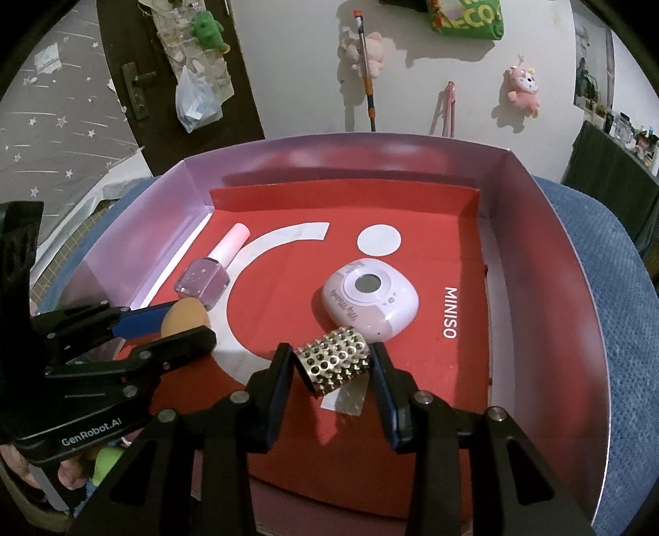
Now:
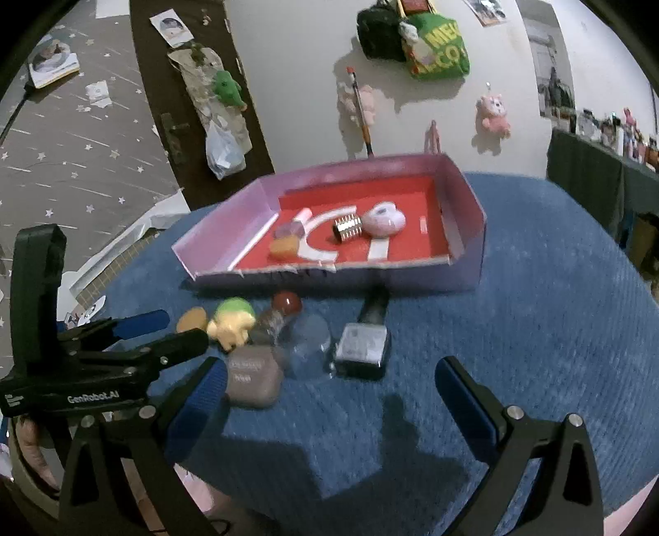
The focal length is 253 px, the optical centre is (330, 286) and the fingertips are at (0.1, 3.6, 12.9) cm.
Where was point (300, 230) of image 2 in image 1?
[214, 283]
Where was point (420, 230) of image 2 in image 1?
[443, 323]
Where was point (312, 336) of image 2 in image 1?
out of view
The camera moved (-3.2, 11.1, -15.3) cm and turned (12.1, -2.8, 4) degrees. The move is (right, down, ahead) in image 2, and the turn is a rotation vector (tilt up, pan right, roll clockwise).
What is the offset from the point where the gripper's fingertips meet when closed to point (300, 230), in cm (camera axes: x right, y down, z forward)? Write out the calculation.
Match in image 1: (214, 283)
Lens distortion: small
Without the rotation = (214, 283) rotated by (-12.1, 2.8, -4) degrees = (228, 344)
Shift in y = 344 - 230 = 114 px
Pixels from centre = 344 - 286 = 58 px
Depth = (focal length · move down - pixels from centre · move ahead) / shift = (253 · 11.1 - 58 · (-15.3)) / 114 = (2808.3 - (-887.4)) / 114 = 3695.7 / 114 = 32.4 cm
Right of the camera ≈ -4.0 cm
Down from the camera ≈ -7.3 cm
From the fingertips = (right, down, depth) - fingertips = (-4.0, -7.3, 32.4) - (0.1, 3.6, 12.9) = (-4.1, -10.9, 19.5) cm
Would closing now pinch that exact spot? no
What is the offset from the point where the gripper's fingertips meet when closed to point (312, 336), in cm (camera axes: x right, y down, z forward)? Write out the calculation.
Match in image 1: out of view, so can't triangulate
Depth ≈ 16.0 cm
Right of the camera = (x - centre x) · depth / focal length = (312 - 330) · 16.0 / 253 = -1.1 cm
Down from the camera = (y - centre y) · depth / focal length = (336 - 286) · 16.0 / 253 = 3.2 cm
From the fingertips = (right, down, depth) - fingertips = (-1.1, 3.2, 16.0) - (0.1, 3.6, 12.9) = (-1.2, -0.4, 3.1) cm
Would closing now pinch that exact spot? no
